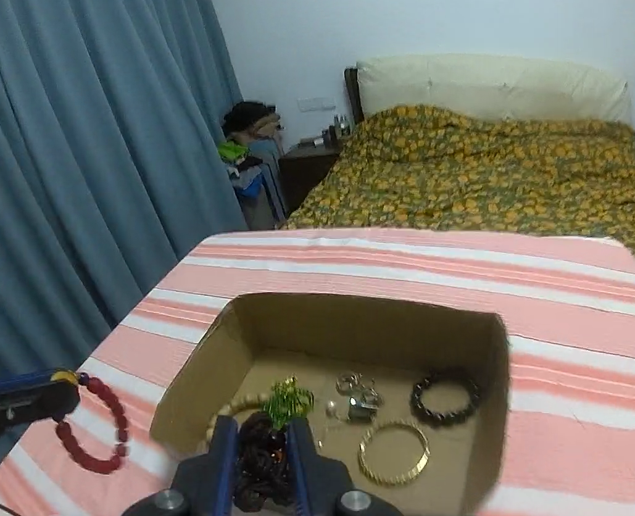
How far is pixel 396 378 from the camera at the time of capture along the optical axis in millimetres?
363

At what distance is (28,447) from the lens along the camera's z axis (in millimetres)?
348

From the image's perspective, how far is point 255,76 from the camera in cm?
224.0

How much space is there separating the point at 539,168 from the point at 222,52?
1869 mm

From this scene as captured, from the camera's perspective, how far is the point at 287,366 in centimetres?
40.5

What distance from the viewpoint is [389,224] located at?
1276 millimetres

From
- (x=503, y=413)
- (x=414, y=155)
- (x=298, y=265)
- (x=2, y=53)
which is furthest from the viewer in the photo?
(x=414, y=155)

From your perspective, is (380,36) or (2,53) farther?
(380,36)

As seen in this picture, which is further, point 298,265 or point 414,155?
point 414,155

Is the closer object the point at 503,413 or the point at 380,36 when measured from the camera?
the point at 503,413

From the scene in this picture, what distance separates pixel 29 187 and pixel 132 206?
1.663ft

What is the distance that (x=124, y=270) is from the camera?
1.471 metres

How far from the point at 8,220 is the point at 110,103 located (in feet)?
2.251

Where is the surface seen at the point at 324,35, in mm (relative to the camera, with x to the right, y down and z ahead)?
(93, -1300, 1942)

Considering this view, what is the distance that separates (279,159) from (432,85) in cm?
102.5

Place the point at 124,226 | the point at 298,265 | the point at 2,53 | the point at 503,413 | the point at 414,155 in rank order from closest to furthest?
the point at 503,413
the point at 298,265
the point at 2,53
the point at 124,226
the point at 414,155

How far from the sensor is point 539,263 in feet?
1.606

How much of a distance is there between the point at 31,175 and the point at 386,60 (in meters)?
1.781

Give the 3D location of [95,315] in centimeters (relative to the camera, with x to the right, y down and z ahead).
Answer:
(-88.6, 20.6, 132.5)

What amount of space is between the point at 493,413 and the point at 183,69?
2.079 meters

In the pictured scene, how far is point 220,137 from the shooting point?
7.048 feet

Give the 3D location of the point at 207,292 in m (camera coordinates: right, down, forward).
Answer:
(-0.173, 0.052, 0.577)

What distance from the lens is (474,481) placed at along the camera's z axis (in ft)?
0.813
